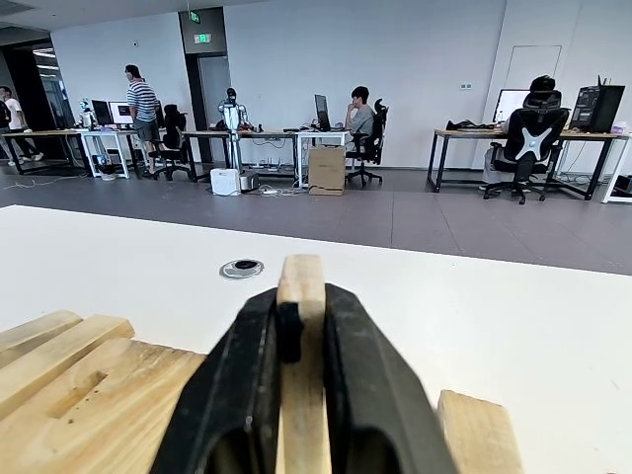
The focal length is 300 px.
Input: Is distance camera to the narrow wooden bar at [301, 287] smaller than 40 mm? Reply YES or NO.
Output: NO
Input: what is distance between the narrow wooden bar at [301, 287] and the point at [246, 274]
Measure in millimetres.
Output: 251 mm
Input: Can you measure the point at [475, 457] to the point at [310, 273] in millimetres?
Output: 109 mm
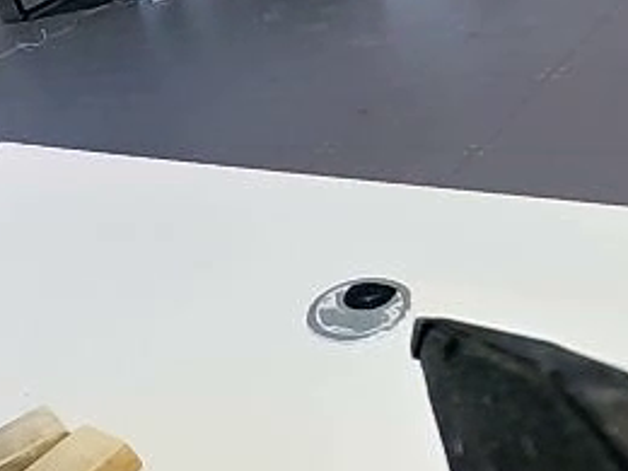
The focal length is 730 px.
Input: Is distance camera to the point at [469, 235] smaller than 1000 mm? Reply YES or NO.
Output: YES
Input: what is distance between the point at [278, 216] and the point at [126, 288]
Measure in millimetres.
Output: 122 mm
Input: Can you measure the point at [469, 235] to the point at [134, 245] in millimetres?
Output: 254 mm
